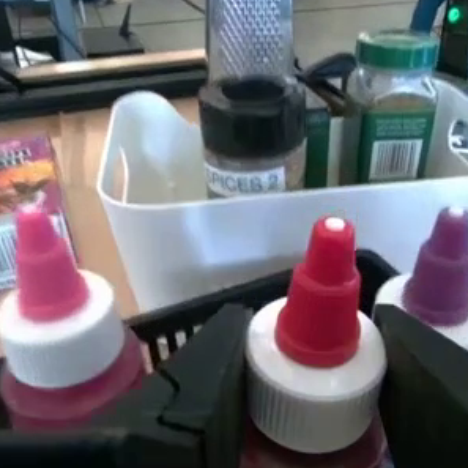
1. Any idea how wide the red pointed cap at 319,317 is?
0.5 inches
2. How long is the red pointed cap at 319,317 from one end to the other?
1.0 inches
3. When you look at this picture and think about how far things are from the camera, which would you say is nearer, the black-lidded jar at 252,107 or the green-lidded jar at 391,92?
The black-lidded jar
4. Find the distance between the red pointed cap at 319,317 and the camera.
3.3 inches
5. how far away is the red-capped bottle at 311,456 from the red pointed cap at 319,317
1.1 inches
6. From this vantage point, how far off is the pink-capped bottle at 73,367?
4.5 inches
